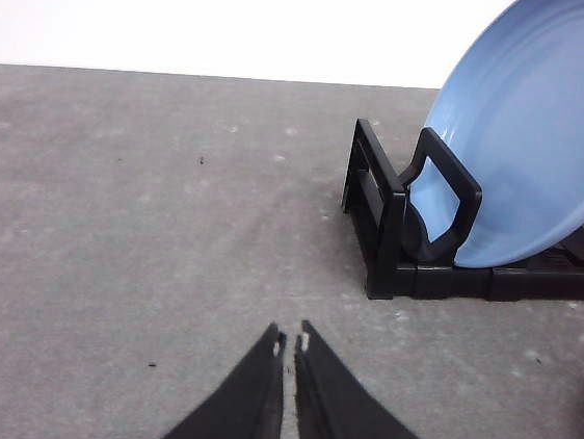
farther from camera: pixel <271, 411> than pixel <101, 28>? Answer yes or no.
Answer: No.
Say the depth of pixel <559, 249>. Answer in cm. Just the number.
Answer: 34.1
Please tell me the depth of pixel <98, 283> as seen from the camera. Answer in cm. Just the number.
Answer: 30.2
Does pixel <504, 153> fall at a range of less than 10 centimetres from the camera? Answer yes or no.
Answer: No.
Which has the larger distance to the camera, pixel <217, 377> or pixel <401, 94>?
Answer: pixel <401, 94>
Roughly how far is pixel <271, 411> from pixel <559, 249> in the actual scene (cm)? Just the number.
Answer: 31.8
